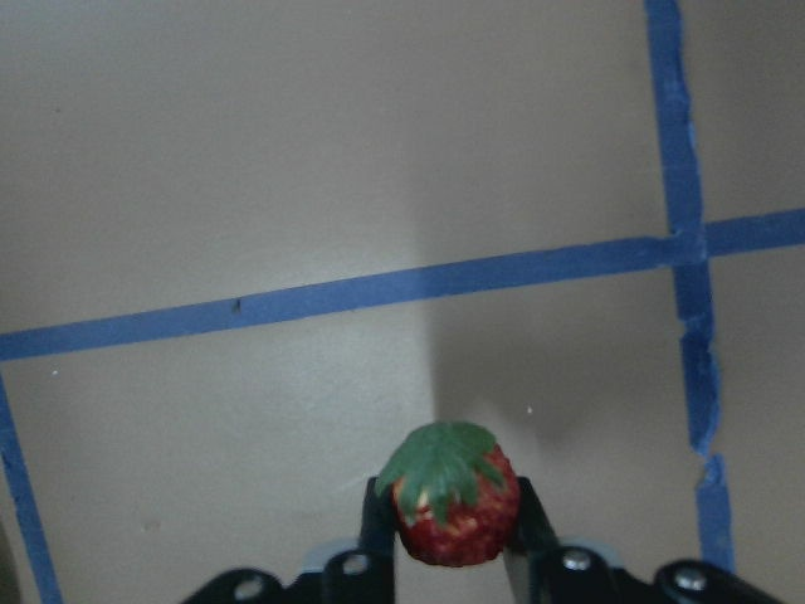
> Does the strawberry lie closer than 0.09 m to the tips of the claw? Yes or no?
yes
